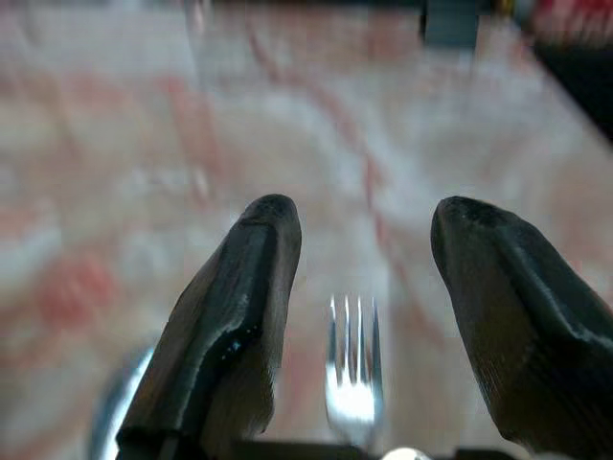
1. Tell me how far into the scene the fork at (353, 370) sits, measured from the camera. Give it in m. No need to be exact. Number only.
0.16
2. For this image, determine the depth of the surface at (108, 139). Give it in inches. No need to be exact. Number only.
13
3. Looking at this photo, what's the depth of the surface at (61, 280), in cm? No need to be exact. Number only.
21
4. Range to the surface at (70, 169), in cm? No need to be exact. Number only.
29
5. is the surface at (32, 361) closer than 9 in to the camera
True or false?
true
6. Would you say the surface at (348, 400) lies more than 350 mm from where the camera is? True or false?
false
